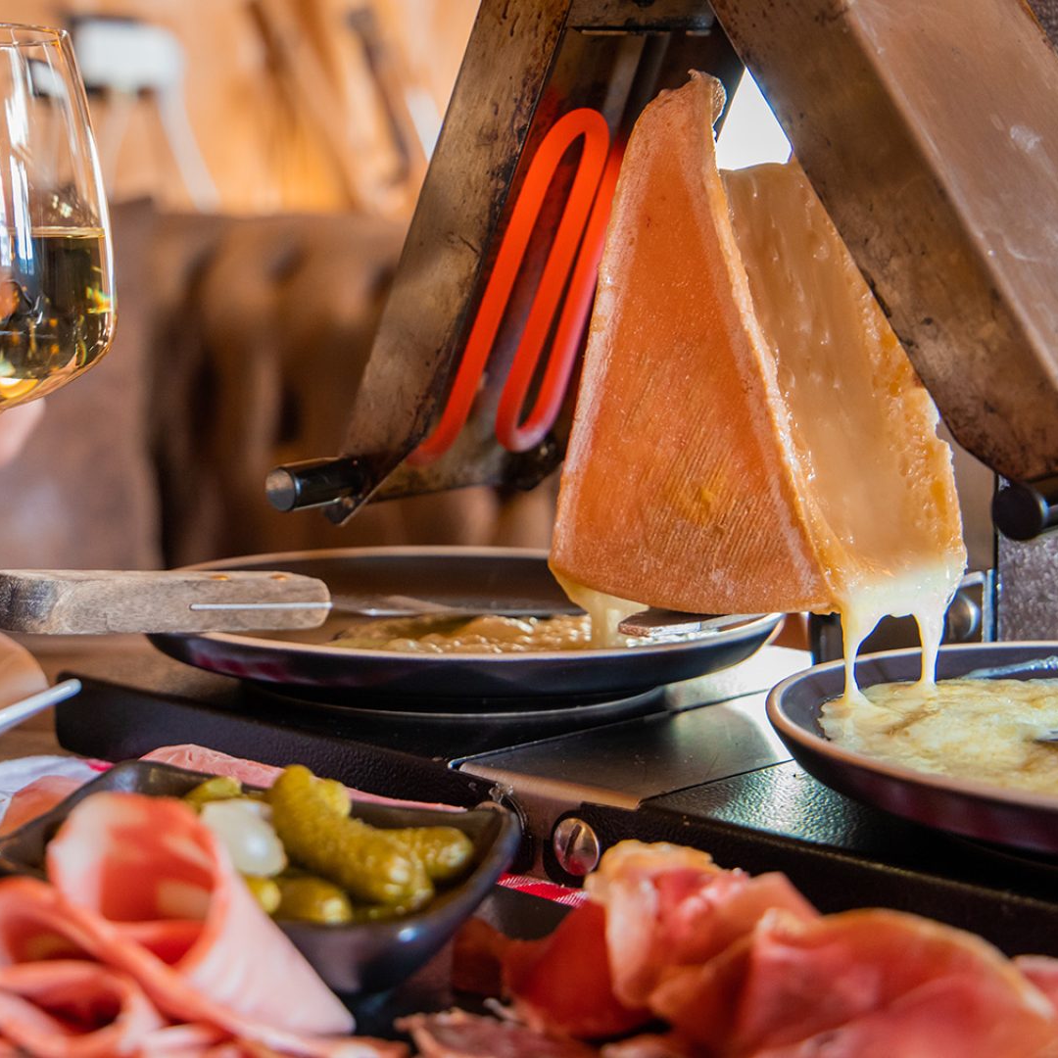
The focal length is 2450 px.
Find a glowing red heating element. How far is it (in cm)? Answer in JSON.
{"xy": [547, 300], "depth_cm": 81.7}
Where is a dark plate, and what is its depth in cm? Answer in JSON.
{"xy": [453, 667], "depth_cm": 72.1}
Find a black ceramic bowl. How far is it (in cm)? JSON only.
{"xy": [319, 945], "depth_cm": 52.0}
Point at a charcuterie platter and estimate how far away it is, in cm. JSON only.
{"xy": [260, 985], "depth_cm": 50.4}
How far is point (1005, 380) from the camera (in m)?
0.617
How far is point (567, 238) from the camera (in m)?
0.805
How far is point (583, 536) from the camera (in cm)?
72.6
